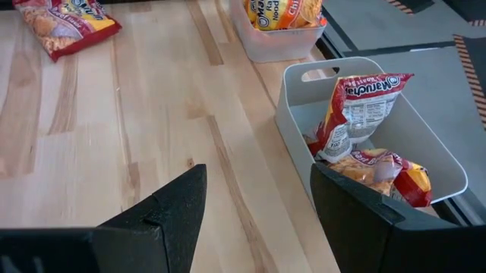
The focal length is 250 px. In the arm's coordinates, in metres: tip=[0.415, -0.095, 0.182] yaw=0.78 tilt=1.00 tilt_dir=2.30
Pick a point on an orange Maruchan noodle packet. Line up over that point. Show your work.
Orange Maruchan noodle packet: pixel (375, 167)
Going straight down, the gripper lands at: (236, 259)
Error right in the picture ≈ 0.120 m
Error up in the picture ≈ 0.063 m
Picture right, in the arm's axes = (cos(yaw), sin(yaw)) = (cos(0.78), sin(0.78)) = (0.711, 0.703)
Picture up, in the arm's axes = (-sin(yaw), cos(yaw)) = (-0.703, 0.711)
Move = error right × picture right + error up × picture up = 0.120 × (0.711, 0.703) + 0.063 × (-0.703, 0.711) = (0.041, 0.129) m
New position = tip + move = (0.415, -0.095) + (0.041, 0.129) = (0.456, 0.034) m
Length of the move = √(0.041² + 0.129²) = 0.135 m
Lined up before the move (within 0.02 m)? 0.135 ≥ 0.02, so no
